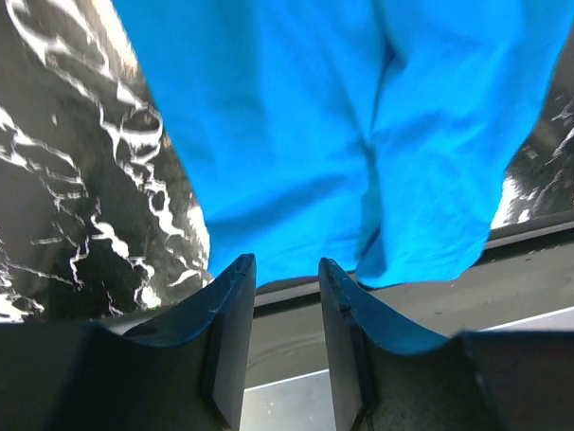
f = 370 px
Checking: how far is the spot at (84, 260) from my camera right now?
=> 0.219 meters
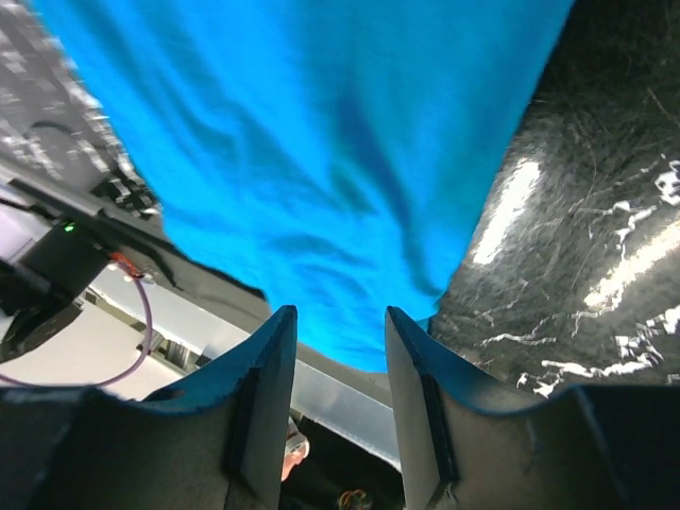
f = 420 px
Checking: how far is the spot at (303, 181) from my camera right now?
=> 0.160 meters
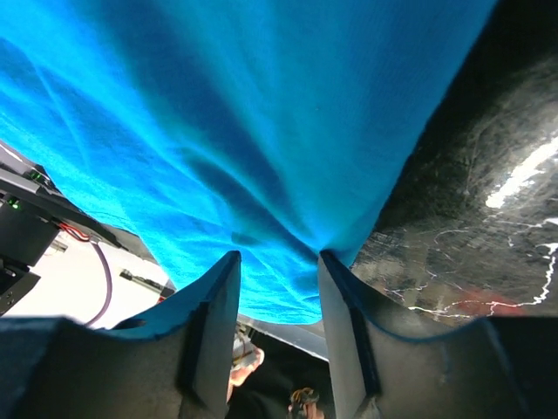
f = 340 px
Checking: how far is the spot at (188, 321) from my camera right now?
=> 0.075 meters
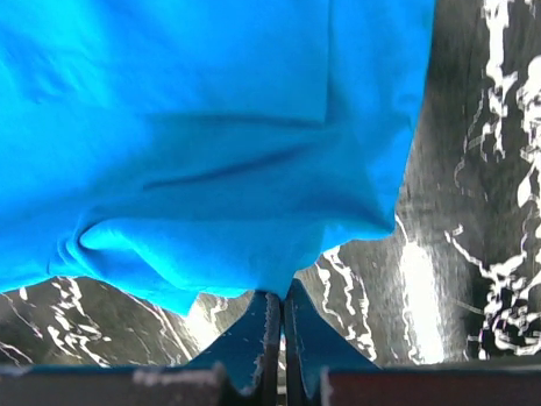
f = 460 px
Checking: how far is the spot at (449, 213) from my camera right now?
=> 0.254 meters
